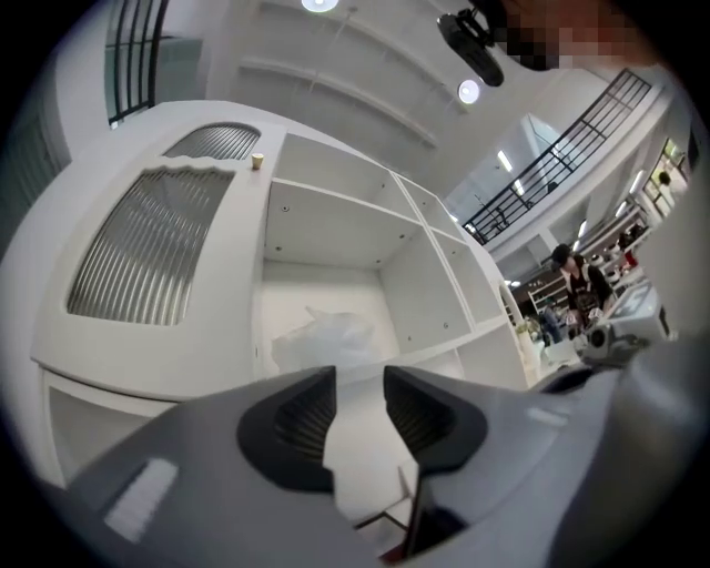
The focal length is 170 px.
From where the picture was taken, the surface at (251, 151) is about 24.8 cm away.
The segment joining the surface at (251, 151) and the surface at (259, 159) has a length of 8.1 cm.
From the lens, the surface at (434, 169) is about 426.2 cm away.
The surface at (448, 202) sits 492.4 cm from the camera.
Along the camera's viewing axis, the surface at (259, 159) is 21.6 cm out.
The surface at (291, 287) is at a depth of 43.9 cm.
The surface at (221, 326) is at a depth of 11.8 cm.
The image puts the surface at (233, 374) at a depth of 10.6 cm.
